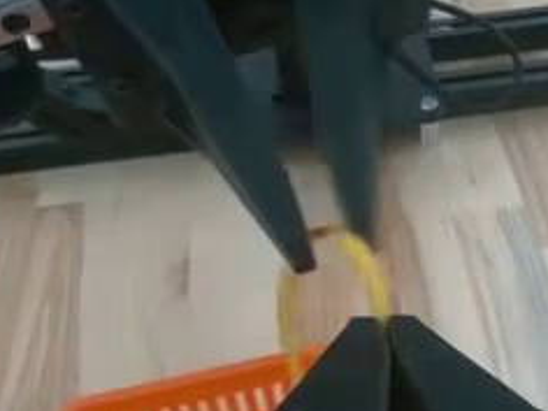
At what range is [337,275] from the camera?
1.216ft

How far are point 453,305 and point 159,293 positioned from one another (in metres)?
0.14

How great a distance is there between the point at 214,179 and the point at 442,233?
5.20 inches

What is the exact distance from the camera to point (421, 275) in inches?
14.33

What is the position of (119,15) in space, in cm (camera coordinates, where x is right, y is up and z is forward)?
(-2.8, 3.5, 14.0)

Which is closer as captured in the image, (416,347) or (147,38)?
(416,347)

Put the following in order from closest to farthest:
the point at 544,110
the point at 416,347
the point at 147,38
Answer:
the point at 416,347
the point at 147,38
the point at 544,110

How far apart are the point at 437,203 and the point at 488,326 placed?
0.08m

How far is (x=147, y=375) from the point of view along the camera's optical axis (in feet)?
1.13

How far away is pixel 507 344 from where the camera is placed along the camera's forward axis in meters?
0.33

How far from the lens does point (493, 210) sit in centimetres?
38.6

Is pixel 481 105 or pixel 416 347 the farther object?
pixel 481 105

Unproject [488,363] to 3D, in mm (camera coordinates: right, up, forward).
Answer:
(95, -70, 325)

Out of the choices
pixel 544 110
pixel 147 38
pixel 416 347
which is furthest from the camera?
pixel 544 110

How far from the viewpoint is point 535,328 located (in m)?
0.33

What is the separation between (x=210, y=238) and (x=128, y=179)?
71 mm

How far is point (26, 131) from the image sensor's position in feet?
1.49

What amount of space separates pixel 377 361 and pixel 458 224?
0.31 metres

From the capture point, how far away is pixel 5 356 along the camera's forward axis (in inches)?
14.34

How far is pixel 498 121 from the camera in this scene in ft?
1.42

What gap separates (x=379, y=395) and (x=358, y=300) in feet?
0.93

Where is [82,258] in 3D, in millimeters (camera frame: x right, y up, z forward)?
(-100, -28, 402)
